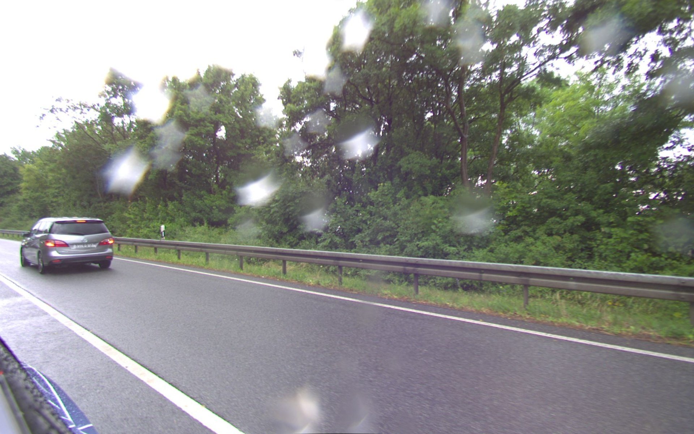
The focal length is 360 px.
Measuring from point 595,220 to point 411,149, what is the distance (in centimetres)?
521

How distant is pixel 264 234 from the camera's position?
14135 millimetres

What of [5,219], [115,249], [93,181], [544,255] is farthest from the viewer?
[5,219]

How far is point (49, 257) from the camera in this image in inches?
374

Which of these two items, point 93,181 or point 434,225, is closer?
point 434,225

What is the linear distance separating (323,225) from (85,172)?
24.3 metres

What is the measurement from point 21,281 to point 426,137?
12292 mm

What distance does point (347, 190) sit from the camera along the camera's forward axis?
557 inches

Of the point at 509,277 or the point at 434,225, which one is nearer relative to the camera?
the point at 509,277

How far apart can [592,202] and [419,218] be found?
3744mm

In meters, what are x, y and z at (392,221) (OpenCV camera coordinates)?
(1.42, 0.15, 10.03)

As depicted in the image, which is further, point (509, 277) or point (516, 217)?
point (516, 217)

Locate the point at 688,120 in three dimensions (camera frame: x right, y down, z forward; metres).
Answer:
(6.93, -1.85, 7.21)

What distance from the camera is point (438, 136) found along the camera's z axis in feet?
44.4

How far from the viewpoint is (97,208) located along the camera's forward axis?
3010 cm

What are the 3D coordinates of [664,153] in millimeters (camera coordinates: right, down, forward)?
(6470, -1220, 7236)

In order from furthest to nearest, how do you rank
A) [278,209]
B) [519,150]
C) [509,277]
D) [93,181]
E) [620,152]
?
[93,181] → [278,209] → [519,150] → [620,152] → [509,277]

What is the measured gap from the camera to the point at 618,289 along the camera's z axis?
491 cm

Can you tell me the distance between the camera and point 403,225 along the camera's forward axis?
9476 mm

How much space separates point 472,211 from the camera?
30.7 ft

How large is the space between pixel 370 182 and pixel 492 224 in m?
4.73

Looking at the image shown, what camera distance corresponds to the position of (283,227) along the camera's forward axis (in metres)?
13.5

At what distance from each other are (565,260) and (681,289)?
2.77 meters
